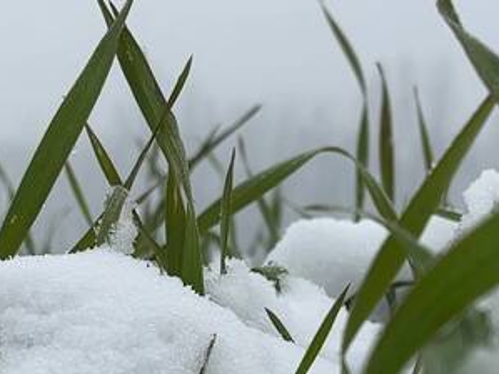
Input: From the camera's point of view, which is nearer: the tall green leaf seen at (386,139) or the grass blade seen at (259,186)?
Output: grass blade
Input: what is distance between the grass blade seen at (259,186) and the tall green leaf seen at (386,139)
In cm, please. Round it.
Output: 22
